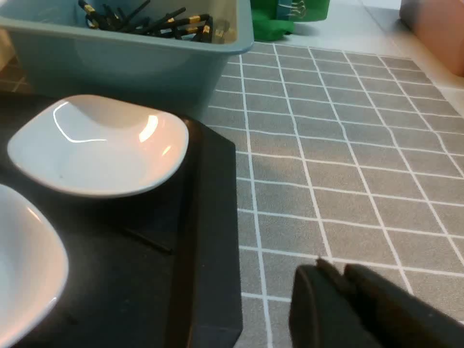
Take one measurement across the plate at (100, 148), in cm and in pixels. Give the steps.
Real span ≈ 12.8 cm
Edges: (19, 129), (177, 167)
Span in pixels = √((177 - 19)² + (167 - 129)²) = 163 px
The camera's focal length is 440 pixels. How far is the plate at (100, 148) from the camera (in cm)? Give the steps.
Distance = focal length · real span / span in pixels = 440 · 12.8 / 163 = 34.6 cm
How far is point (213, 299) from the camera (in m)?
0.239
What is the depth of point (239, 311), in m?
0.234
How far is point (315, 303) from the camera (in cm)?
9.3
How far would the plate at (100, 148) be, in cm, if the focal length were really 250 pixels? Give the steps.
Distance = focal length · real span / span in pixels = 250 · 12.8 / 163 = 19.6 cm
